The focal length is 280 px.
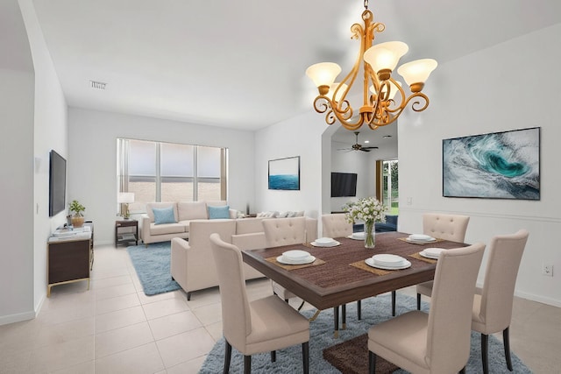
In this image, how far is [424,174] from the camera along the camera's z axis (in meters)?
4.02

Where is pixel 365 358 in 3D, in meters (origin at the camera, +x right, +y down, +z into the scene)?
(0.60, 1.22, 2.01)

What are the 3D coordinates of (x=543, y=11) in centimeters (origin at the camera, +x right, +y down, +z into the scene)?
(245, -163, 264)

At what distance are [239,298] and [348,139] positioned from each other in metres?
7.87

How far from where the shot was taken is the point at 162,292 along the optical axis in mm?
3350

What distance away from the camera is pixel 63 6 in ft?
8.52

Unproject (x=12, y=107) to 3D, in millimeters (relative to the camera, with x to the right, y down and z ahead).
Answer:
(-2453, -731, 2602)

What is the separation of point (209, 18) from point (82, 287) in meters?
3.48

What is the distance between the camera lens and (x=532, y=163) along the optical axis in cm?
301

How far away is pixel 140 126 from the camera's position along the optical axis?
6.52 meters

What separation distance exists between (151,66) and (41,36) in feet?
3.74

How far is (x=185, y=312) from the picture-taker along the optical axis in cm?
283

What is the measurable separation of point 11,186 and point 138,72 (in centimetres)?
221

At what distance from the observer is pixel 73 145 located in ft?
19.0

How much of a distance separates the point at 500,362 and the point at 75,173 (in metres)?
7.04

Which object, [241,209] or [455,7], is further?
[241,209]

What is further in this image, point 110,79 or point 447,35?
point 110,79

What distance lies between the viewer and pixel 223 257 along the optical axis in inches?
63.1

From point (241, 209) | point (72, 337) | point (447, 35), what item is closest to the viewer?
point (72, 337)

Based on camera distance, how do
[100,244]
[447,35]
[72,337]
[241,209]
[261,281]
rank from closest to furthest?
1. [72,337]
2. [447,35]
3. [261,281]
4. [100,244]
5. [241,209]

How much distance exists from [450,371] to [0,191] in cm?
367

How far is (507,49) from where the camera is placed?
3.20m
